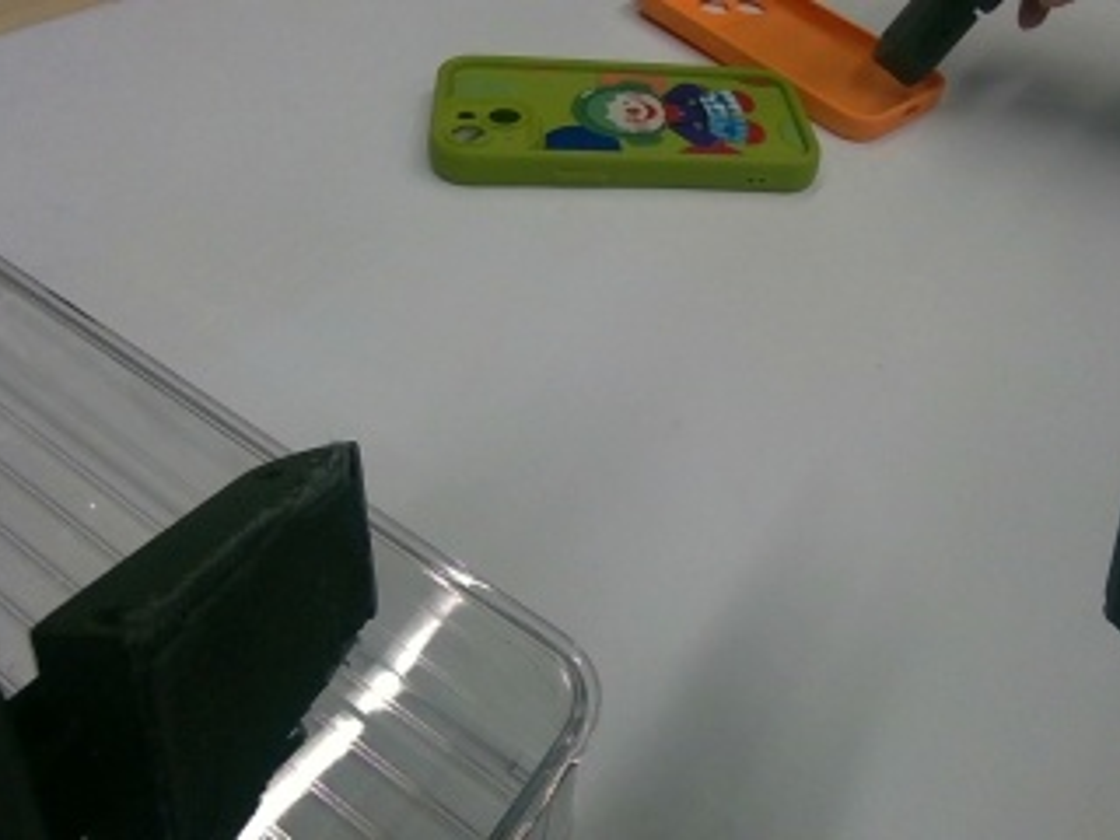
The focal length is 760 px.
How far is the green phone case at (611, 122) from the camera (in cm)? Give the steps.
True span ~ 14.8 cm
Edge pixels: (432, 119), (810, 127)
Span in the image = sqrt((810 - 432)**2 + (127 - 119)**2) = 378 px
Depth = focal length * true span / span in the image = 760 * 14.8 / 378 = 29.8 cm
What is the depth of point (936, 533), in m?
0.211
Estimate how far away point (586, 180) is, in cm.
28.3
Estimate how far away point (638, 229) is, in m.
0.276
